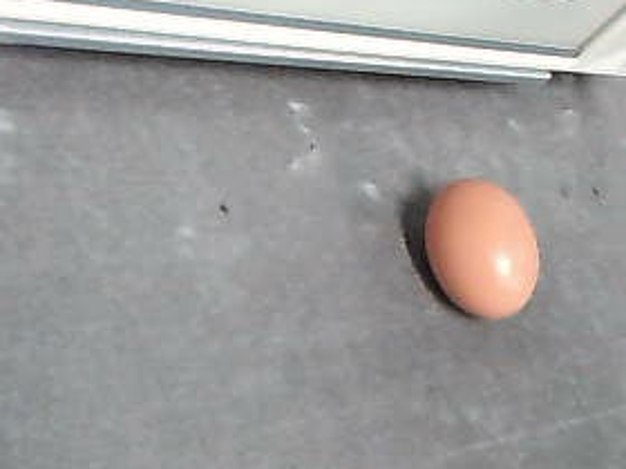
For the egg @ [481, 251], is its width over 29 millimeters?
yes

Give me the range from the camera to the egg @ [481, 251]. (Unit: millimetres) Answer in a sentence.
Its depth is about 402 millimeters.

